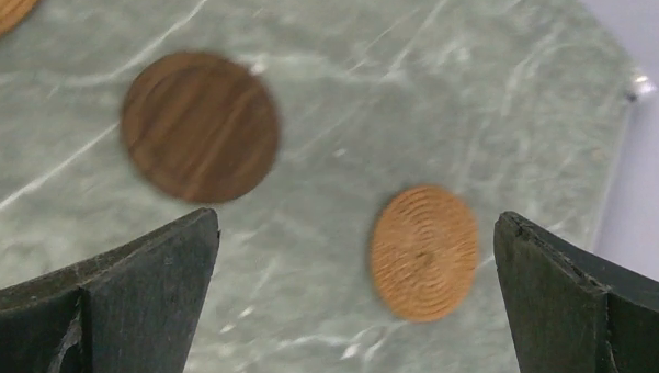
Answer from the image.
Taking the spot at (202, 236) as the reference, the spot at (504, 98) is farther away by 0.252 meters.
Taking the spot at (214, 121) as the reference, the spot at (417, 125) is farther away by 0.070 meters.
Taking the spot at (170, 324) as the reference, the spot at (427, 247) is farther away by 0.225 meters.
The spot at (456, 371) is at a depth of 0.363 meters.
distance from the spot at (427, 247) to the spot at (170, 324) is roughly 0.251 meters
